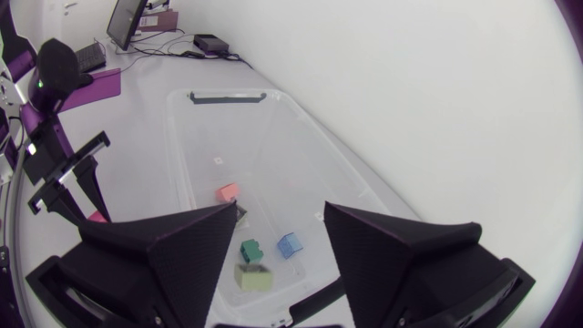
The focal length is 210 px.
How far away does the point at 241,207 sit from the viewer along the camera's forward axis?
0.352 m

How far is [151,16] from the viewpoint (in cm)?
138.2

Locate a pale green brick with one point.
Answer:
(252, 275)

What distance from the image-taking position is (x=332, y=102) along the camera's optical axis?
63.0 cm

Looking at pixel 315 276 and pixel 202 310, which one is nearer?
pixel 202 310

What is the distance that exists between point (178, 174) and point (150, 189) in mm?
219

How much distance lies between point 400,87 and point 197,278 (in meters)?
0.565

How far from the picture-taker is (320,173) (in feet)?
0.949

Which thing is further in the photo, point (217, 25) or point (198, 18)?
point (198, 18)

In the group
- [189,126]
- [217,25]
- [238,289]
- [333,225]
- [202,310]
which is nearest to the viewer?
[202,310]

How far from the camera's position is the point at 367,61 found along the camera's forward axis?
50.6 centimetres

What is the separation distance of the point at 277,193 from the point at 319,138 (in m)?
0.142

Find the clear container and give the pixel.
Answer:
(228, 96)

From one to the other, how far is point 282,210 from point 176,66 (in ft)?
2.327

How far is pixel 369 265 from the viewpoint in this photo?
2.58 inches

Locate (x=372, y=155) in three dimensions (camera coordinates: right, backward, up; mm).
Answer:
(261, -572, -5)

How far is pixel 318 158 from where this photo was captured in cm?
28.7

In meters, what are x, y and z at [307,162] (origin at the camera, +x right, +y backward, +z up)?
(0.035, -0.304, -0.013)

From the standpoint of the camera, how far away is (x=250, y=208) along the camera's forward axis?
35.9cm
